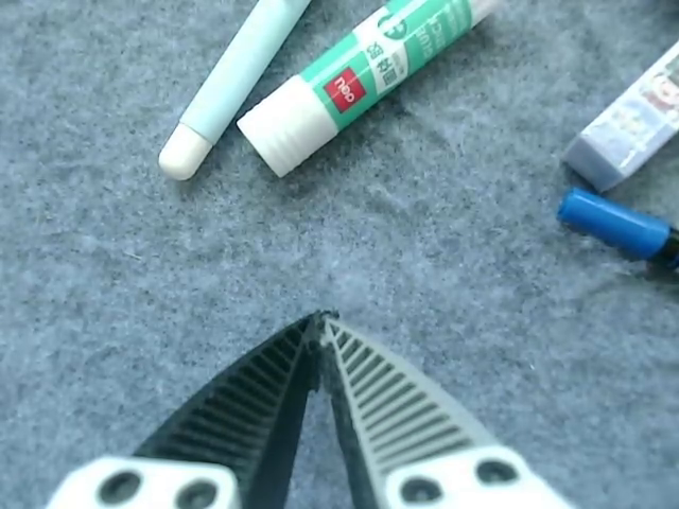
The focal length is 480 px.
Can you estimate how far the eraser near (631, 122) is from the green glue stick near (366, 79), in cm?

About 6.7 cm.

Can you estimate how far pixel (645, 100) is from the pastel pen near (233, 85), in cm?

About 10.9 cm.

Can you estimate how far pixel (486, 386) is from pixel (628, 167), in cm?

About 6.6 cm.

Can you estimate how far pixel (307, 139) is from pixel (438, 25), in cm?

About 4.5 cm.

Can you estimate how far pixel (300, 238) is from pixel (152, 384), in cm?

About 6.2 cm.

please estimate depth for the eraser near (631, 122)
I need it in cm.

Estimated at 11.9 cm.

